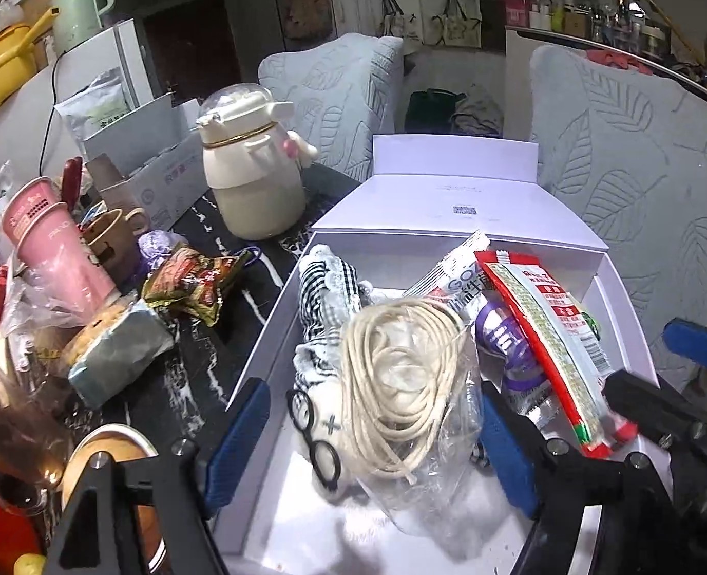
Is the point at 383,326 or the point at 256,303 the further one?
the point at 256,303

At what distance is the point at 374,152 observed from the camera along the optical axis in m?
0.394

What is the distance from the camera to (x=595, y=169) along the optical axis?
31.4 centimetres

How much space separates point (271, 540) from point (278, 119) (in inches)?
13.06

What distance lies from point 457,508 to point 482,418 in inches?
3.08

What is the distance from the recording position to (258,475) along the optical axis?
0.495 ft

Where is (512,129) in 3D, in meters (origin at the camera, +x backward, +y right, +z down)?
(-1.310, 0.793, -0.810)

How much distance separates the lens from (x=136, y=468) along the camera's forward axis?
62mm

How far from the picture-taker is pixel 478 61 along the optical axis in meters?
1.463

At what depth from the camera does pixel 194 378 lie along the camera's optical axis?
8.65 inches

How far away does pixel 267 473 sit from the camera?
15.8 cm

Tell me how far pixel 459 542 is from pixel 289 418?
4.97 inches

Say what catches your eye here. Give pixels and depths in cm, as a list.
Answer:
- crumpled snack wrapper (188,284): 24.5 cm
- cream bear-shaped bottle (250,182): 27.4 cm
- open white box (271,320): 17.4 cm
- purple packet (505,346): 14.6 cm
- wrapped sponge (122,350): 20.0 cm
- red-and-white snack packet (547,331): 13.6 cm

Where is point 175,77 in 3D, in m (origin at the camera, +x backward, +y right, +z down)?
(-2.396, -1.903, -2.227)

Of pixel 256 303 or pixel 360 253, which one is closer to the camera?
pixel 360 253

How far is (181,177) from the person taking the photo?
1.351 ft

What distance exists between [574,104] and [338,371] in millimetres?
457

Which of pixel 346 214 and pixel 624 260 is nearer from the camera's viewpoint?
pixel 346 214
